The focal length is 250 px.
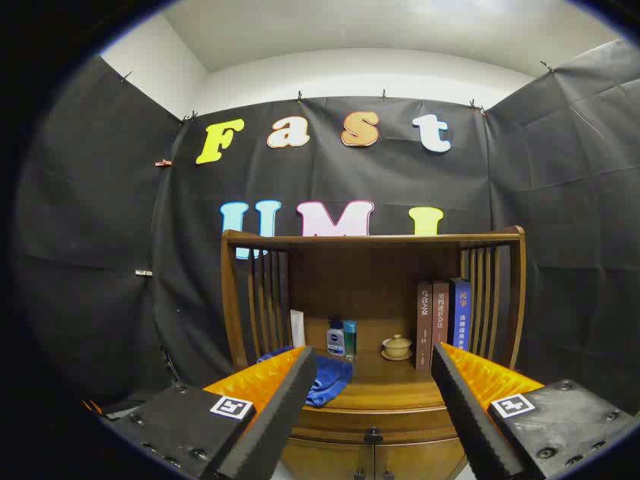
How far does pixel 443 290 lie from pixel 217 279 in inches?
40.01

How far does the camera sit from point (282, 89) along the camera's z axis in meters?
1.404

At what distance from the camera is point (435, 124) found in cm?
115.7

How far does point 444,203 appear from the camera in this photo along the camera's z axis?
1044 mm

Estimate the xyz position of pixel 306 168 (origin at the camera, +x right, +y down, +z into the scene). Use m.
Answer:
(-0.080, -0.404, 1.188)

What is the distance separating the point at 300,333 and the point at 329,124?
1.188 meters

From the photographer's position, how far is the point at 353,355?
639 mm

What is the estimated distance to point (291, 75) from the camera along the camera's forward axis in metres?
1.439

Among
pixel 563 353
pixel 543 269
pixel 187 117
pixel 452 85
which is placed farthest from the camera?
pixel 187 117

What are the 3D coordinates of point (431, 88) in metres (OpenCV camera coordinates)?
(0.670, -1.194, 1.251)

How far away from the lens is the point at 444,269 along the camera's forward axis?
0.670 m

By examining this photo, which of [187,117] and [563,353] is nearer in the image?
[563,353]

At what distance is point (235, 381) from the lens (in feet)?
0.316

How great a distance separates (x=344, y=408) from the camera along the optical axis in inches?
14.70

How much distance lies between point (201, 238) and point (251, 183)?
0.406 m

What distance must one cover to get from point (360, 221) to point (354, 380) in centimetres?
75.6

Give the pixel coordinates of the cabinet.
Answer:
(375, 448)

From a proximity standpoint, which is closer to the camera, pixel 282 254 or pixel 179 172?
pixel 282 254
